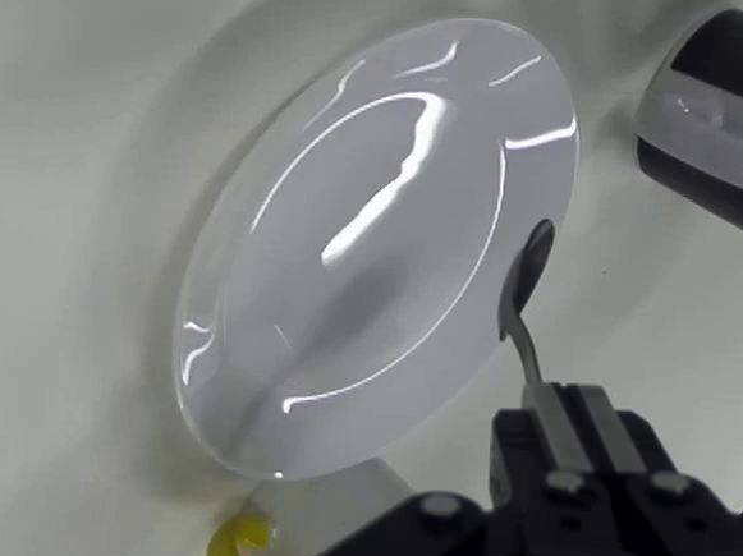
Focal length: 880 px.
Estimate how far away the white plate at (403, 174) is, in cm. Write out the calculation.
Real size ≈ 18.6 cm
Edge pixels: (251, 475), (487, 21)
Size in pixels = √((487 − 251)² + (475 − 21)²) = 512 px
Distance from the camera = focal length × real size ÷ size in pixels = 880 × 18.6 ÷ 512 = 32.0 cm
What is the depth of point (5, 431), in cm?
26.6
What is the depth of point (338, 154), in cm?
28.9
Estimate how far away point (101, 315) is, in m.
0.266
